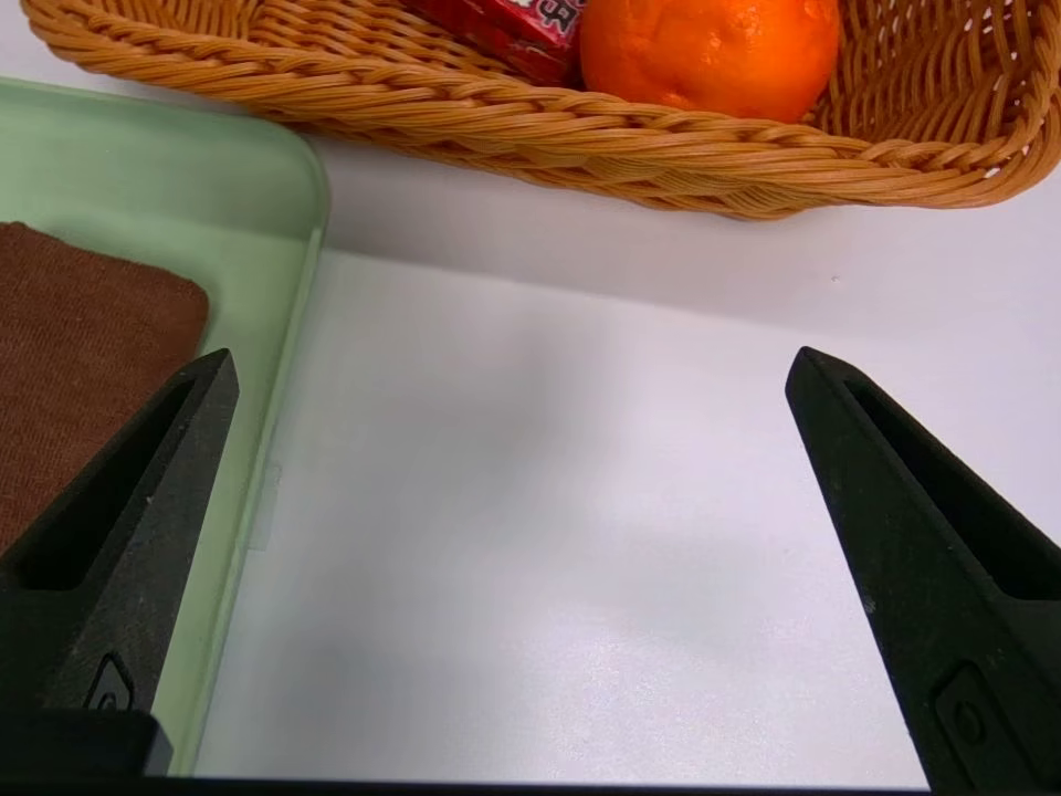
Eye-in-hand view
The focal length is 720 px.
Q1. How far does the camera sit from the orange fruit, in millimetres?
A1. 203 mm.

